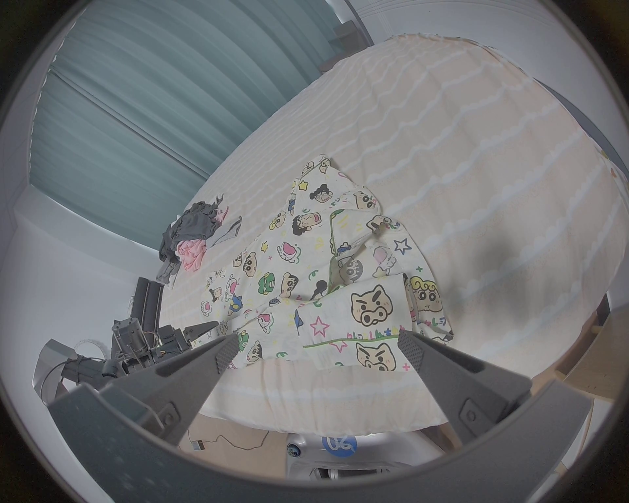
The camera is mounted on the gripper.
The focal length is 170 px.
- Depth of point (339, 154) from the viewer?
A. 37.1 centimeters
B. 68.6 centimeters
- A
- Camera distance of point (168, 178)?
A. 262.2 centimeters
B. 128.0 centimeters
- B
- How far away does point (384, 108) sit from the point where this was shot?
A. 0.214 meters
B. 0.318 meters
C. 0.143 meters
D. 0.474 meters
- B
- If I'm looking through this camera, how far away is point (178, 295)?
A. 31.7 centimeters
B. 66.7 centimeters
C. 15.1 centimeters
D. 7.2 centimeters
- B
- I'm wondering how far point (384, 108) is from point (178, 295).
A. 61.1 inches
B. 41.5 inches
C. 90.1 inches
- B
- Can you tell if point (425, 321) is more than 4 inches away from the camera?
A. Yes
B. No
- A
